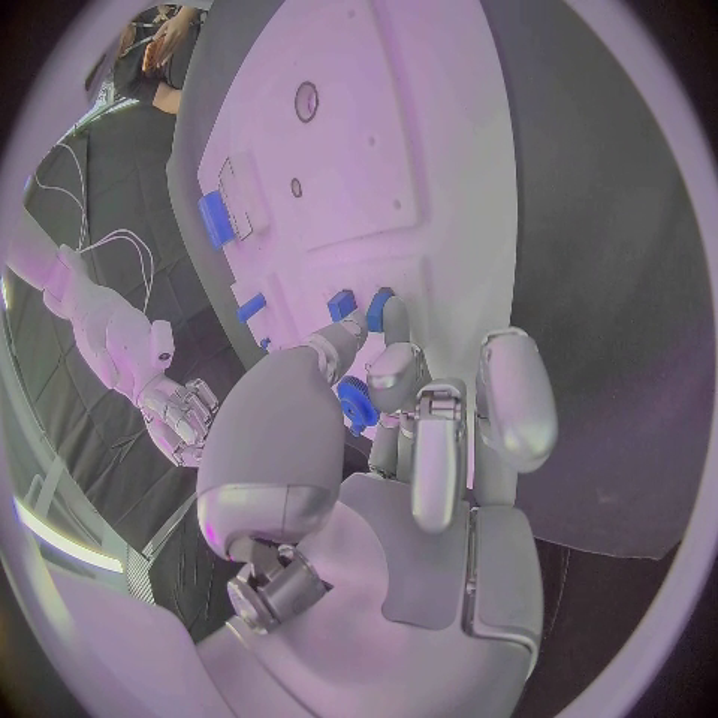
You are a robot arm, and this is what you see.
1. Camera-to-pixel 265,195 range?
15.5 cm
2. Of pixel 190,272 and pixel 274,225, which sits deeper in the scene?
pixel 190,272
3. What's the spatial distance between pixel 190,272 and pixel 265,195?
120.0 cm
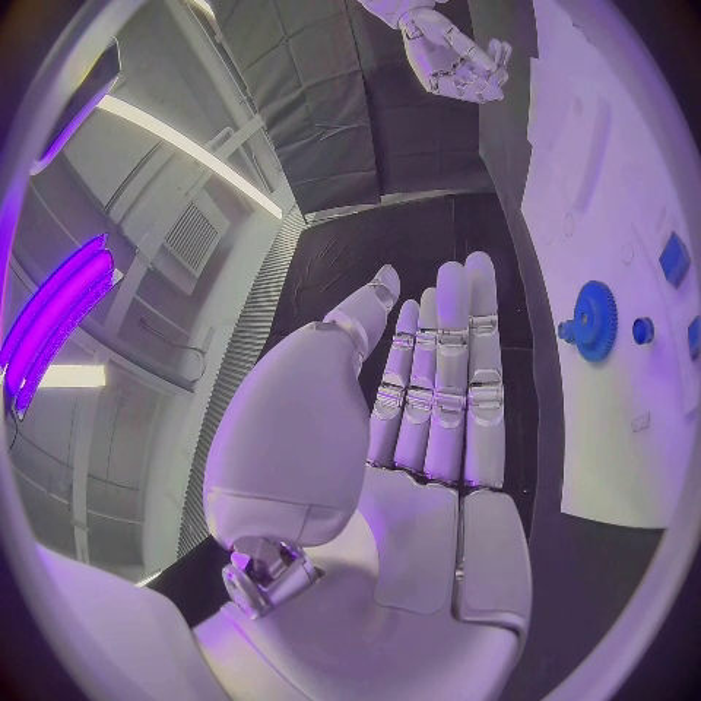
4. Camera-to-pixel 508,291 range?
70.1 cm
5. Of pixel 383,212 and pixel 396,142, which sits deeper in the scene?
pixel 383,212
6. What's the spatial distance between pixel 508,291 and pixel 278,192?
260.6 cm
